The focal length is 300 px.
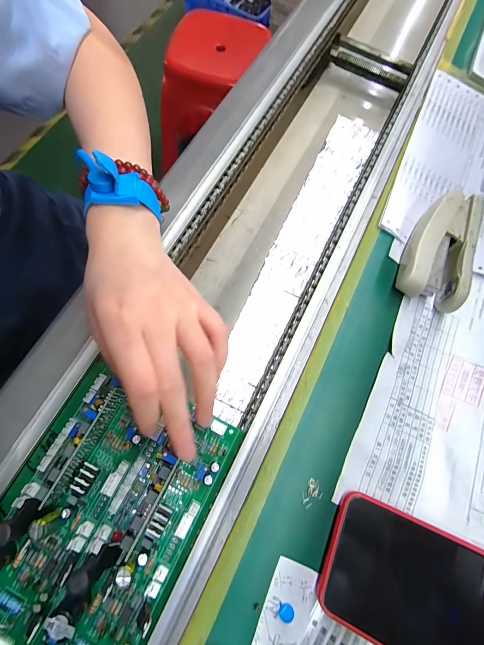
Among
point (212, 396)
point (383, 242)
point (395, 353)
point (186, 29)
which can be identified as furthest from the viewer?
point (186, 29)

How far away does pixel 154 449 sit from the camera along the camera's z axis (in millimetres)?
224

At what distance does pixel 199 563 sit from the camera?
0.198m

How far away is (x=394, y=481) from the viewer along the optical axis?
22.6 cm

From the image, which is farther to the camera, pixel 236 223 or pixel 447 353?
pixel 236 223

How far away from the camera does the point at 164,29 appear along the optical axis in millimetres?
1693

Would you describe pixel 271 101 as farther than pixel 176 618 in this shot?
Yes

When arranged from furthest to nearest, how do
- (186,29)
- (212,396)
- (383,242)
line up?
(186,29) > (383,242) > (212,396)

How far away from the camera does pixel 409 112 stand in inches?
14.22

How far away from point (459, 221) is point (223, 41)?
0.930 metres

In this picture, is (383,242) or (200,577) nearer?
(200,577)

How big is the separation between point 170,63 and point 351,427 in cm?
98.9

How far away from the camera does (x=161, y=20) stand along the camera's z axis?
1.650 meters

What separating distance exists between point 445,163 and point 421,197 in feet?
0.167

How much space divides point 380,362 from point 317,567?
15.9 cm

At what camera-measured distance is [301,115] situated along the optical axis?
0.502m

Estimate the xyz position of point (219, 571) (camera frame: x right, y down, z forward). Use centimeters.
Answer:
(-1.5, 16.2, 18.6)

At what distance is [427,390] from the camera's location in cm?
25.5

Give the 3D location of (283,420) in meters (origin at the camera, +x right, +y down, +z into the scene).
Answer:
(0.030, 0.076, 0.226)

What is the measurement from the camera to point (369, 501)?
0.692 feet

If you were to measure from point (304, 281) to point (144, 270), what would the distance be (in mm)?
251

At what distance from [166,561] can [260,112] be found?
43.3 centimetres

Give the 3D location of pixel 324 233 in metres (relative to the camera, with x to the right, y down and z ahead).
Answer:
(0.112, -0.122, 0.422)
